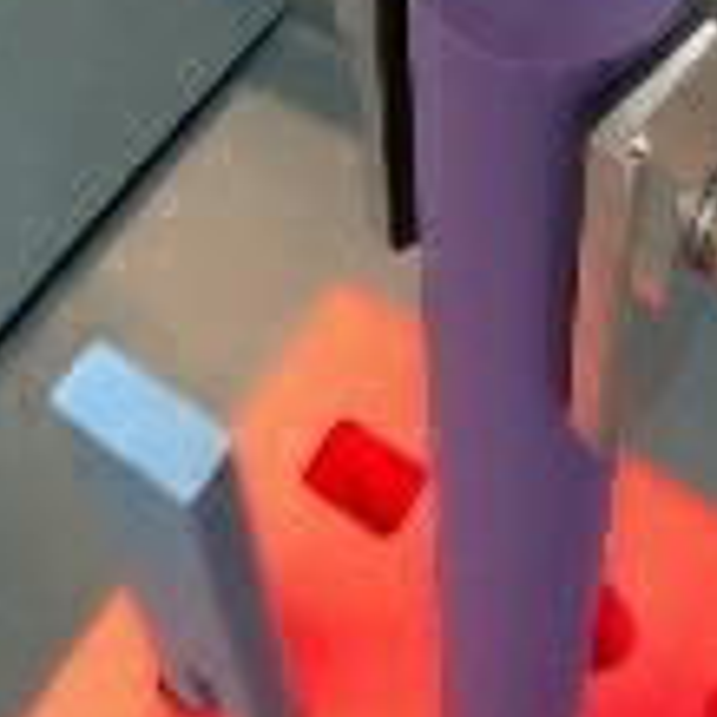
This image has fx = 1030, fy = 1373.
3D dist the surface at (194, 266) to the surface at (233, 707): 21.1 centimetres
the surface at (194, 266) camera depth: 45.1 centimetres
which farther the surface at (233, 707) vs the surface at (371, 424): the surface at (371, 424)
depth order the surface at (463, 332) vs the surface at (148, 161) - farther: the surface at (148, 161)
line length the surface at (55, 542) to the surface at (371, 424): 12.9 centimetres
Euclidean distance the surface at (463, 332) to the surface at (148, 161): 36.0 centimetres
